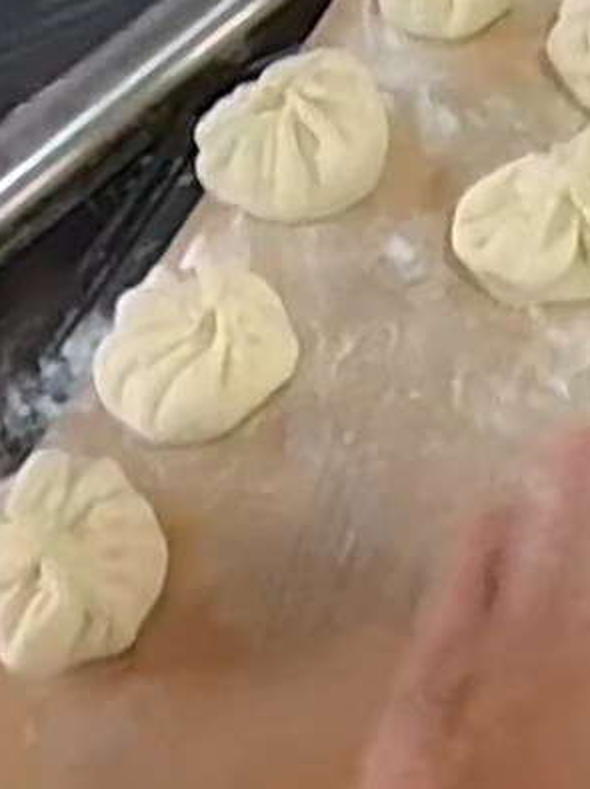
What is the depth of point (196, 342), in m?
0.382
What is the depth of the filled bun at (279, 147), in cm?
44.8
